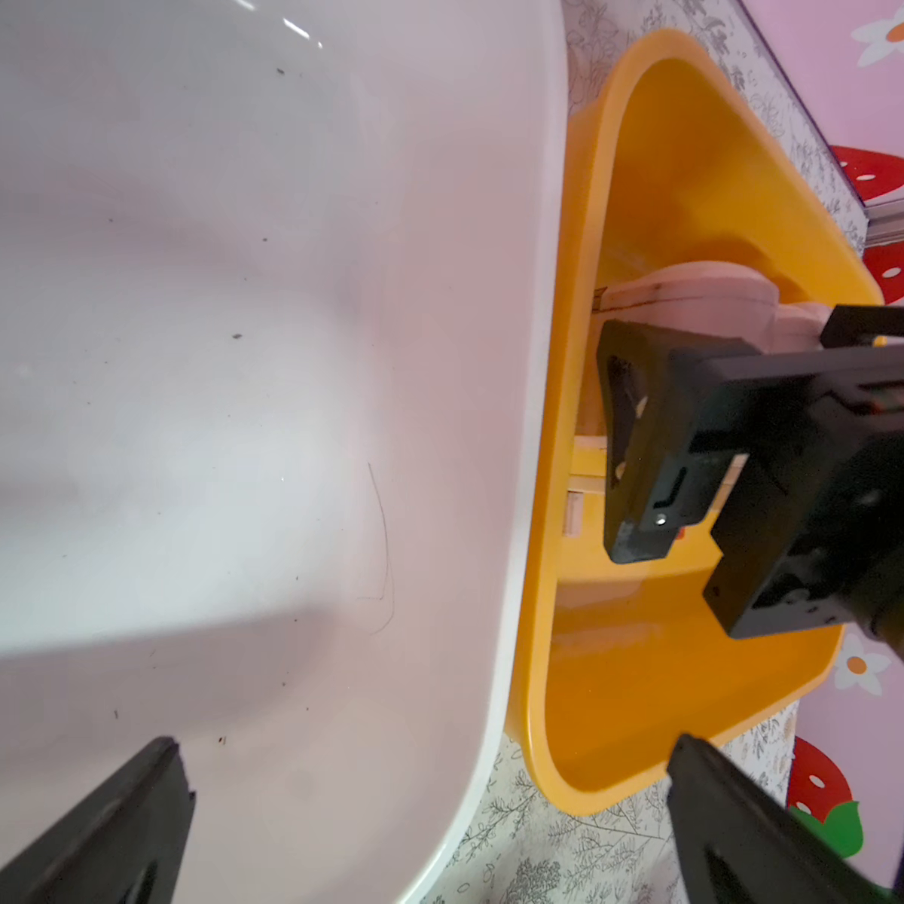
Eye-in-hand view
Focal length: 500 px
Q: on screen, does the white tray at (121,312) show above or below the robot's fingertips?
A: The white tray at (121,312) appears above the robot's fingertips in the frame.
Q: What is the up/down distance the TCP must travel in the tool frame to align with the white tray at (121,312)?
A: 6.2 cm up in the tool frame.
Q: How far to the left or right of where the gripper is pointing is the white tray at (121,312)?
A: 8.4 cm left, approximately.
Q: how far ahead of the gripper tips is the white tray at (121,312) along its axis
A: About 7.6 cm along the axis.
